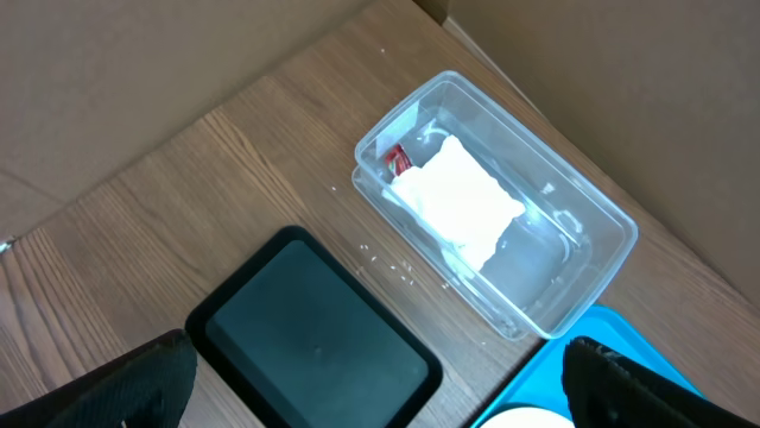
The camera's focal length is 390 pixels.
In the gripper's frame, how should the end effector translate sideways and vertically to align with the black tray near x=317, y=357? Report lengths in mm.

The gripper should go 80 mm to the left and 298 mm down.

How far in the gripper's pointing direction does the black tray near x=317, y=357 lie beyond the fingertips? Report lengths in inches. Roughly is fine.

Around 11 in forward.

